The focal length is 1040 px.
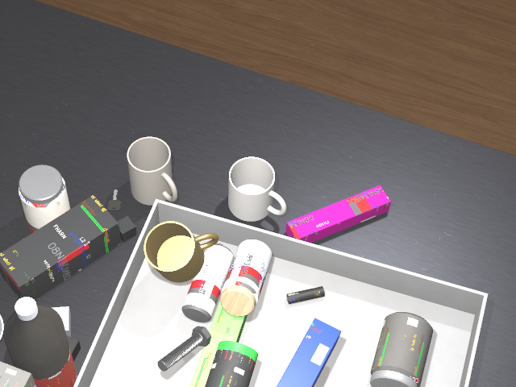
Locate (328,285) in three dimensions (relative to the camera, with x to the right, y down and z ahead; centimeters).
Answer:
(12.5, 16.2, 185.5)

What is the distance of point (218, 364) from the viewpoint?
1.658 meters

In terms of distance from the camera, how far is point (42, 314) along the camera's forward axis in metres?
1.497

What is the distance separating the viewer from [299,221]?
1889 millimetres

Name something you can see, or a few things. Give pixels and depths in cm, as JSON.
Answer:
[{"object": "mug", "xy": [252, 181], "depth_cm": 195.9}]

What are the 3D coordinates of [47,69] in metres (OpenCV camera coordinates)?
(-0.423, -0.249, 2.104)

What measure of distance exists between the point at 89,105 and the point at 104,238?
1.131 feet

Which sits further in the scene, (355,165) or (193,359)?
(355,165)

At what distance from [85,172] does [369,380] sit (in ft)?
2.164

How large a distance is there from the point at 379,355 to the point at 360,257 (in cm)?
18.2

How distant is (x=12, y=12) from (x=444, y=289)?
1069 millimetres

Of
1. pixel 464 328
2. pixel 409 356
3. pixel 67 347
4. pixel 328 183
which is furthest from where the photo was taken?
pixel 328 183

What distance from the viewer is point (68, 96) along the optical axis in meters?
2.069

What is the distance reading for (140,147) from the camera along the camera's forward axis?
6.242 ft

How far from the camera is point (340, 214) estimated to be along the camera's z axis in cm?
190.0

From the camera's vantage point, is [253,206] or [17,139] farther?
[17,139]

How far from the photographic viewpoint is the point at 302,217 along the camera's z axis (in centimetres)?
189.4

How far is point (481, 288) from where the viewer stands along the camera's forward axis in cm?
186.7
